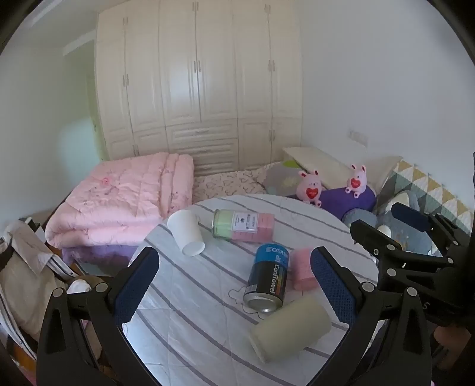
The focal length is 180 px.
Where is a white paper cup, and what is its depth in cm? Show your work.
Pixel: (182, 223)
Edge pixels: (176, 211), (199, 253)
Size in the image = √((199 − 176)² + (253 − 211)²) = 48 px
Physical size ≈ 10.3 cm
Distance from the camera = focal length × physical size ÷ size in the image = 180 × 10.3 ÷ 48 = 38.6 cm
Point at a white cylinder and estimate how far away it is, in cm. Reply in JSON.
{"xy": [302, 322], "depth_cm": 18.4}
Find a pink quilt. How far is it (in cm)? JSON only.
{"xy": [124, 197], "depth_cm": 90.2}
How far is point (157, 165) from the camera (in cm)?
128.2
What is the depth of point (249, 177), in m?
1.599
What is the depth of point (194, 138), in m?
1.905
